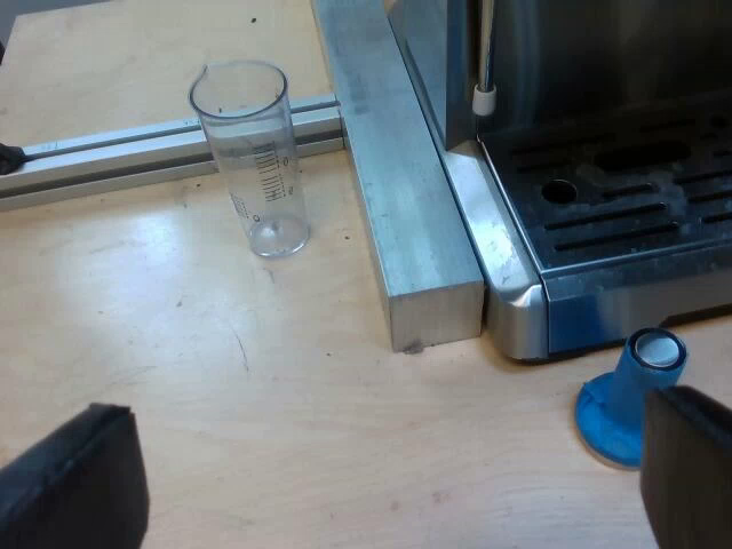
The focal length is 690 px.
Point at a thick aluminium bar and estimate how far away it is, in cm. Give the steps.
Location: (400, 195)
Endpoints: (357, 177), (438, 158)
Span in pixels = sqrt((438 - 357)^2 + (177 - 158)^2) = 83 px
Real span ≈ 5.1 cm
Depth = focal length * real span / span in pixels = 690 * 5.1 / 83 = 42.4 cm
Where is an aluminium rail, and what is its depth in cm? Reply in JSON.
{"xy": [104, 154], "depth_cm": 48.1}
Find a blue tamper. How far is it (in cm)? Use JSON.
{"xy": [631, 395], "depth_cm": 31.6}
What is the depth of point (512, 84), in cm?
39.8
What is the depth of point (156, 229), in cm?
47.6
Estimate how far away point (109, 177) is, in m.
0.50
